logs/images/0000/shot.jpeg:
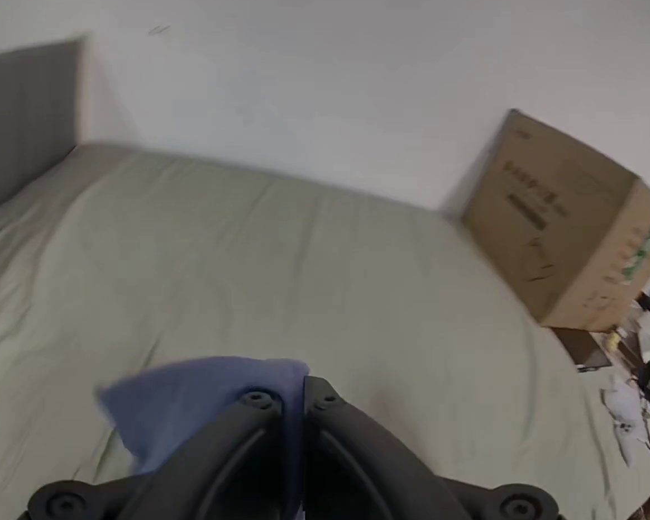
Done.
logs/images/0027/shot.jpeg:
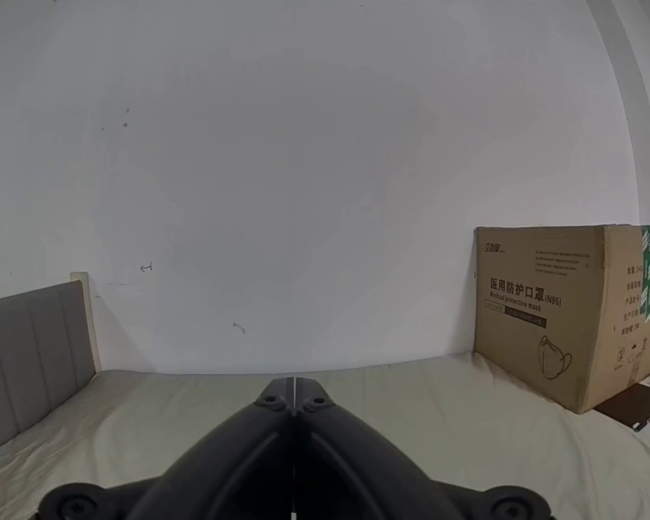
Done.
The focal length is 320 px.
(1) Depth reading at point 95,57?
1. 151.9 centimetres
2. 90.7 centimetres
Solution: 2.
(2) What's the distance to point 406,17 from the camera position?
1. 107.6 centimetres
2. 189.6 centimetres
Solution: 1.
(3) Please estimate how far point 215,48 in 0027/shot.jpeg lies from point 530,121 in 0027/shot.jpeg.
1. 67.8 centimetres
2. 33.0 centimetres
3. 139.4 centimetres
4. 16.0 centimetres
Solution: 3.
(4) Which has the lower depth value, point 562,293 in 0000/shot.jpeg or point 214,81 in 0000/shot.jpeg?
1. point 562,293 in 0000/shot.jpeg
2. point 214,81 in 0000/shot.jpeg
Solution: 1.
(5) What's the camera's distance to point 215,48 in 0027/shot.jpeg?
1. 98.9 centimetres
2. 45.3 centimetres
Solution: 1.
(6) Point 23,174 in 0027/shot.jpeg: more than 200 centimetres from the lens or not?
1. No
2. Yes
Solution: 1.
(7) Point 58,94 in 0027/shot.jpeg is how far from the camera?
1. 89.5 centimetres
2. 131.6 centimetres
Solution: 1.
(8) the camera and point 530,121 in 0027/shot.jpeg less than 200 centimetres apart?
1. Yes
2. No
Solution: 1.
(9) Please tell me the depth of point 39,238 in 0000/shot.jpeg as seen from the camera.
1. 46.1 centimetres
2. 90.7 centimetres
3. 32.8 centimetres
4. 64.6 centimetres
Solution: 1.
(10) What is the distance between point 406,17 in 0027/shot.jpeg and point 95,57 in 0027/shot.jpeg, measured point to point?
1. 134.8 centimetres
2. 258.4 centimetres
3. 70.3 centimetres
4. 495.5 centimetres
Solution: 1.
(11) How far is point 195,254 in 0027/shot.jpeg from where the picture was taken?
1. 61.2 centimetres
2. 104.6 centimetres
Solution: 2.
